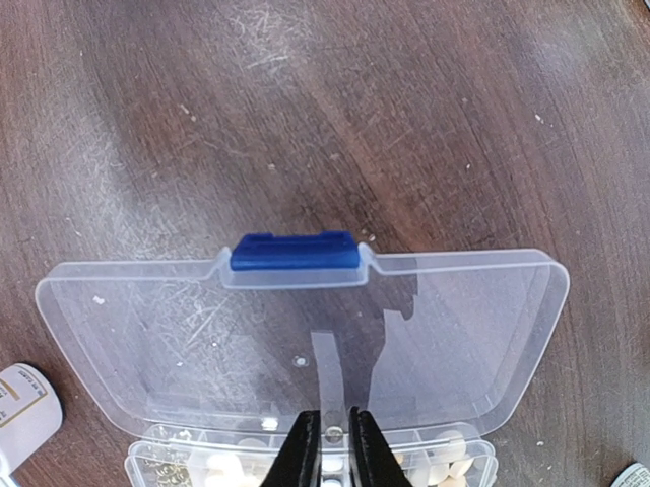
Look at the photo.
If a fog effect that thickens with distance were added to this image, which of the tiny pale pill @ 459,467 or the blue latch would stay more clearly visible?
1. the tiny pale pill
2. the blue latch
2. the blue latch
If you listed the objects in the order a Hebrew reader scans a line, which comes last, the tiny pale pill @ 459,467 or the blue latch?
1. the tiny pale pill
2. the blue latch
2. the blue latch
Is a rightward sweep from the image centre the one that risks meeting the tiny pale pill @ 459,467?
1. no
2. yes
2. yes
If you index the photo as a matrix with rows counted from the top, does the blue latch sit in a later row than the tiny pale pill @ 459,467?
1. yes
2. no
2. no
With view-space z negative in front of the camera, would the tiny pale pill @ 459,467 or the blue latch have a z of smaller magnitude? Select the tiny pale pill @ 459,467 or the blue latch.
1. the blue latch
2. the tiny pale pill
1. the blue latch
